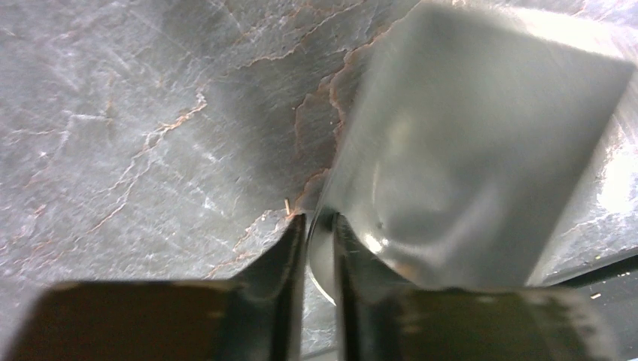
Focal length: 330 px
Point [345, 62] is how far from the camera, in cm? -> About 12.3 cm.
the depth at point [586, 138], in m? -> Depth: 0.148 m.
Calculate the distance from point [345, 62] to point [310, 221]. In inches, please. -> About 3.1 in.
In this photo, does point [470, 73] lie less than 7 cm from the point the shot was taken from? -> nope
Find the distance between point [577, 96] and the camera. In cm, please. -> Its depth is about 13.6 cm.
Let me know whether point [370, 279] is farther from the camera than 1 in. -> yep
